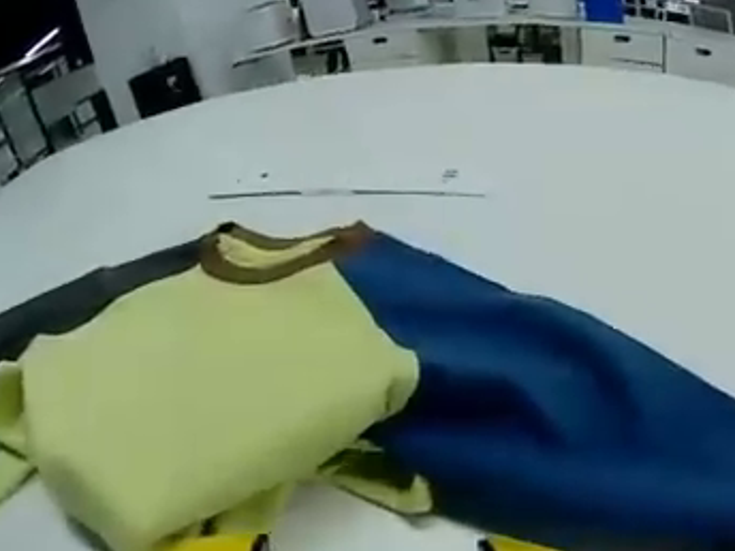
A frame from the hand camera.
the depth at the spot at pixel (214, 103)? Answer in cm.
Its depth is about 94cm.
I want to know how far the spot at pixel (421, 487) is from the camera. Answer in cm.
14cm from the camera.
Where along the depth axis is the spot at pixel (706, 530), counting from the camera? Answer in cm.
Its depth is about 10cm.
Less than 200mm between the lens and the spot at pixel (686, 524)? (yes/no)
Yes
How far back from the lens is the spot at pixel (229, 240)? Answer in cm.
Around 33cm.
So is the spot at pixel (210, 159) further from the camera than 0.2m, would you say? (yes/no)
Yes
